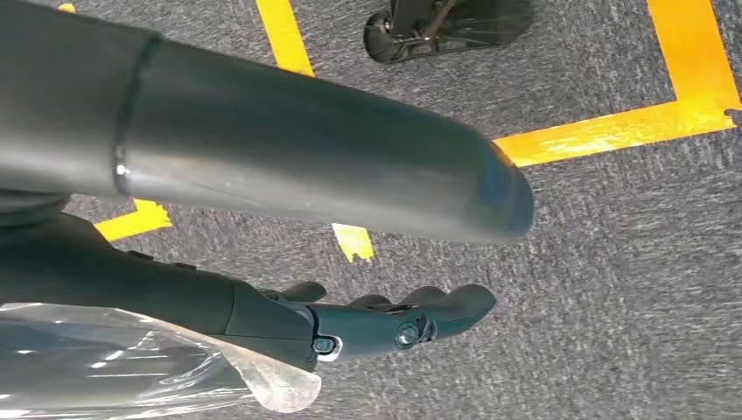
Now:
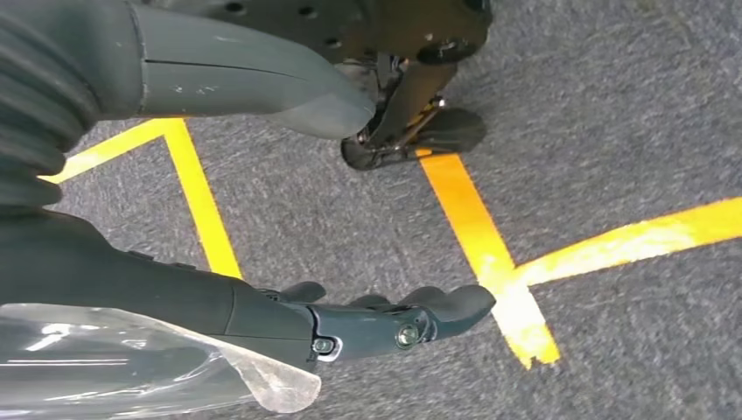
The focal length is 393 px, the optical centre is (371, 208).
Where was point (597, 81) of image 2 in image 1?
out of view
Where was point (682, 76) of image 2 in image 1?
out of view
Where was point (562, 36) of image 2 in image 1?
out of view
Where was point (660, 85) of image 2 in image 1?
out of view
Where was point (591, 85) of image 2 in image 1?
out of view
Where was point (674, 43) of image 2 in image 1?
out of view
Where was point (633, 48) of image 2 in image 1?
out of view
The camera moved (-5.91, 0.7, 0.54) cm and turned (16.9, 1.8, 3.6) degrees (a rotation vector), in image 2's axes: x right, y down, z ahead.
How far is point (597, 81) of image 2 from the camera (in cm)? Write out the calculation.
Same point in image 1: out of view, so can't triangulate
Depth ≈ 41.3 cm
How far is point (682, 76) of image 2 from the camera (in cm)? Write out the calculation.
Same point in image 1: out of view, so can't triangulate
Depth ≈ 39.4 cm
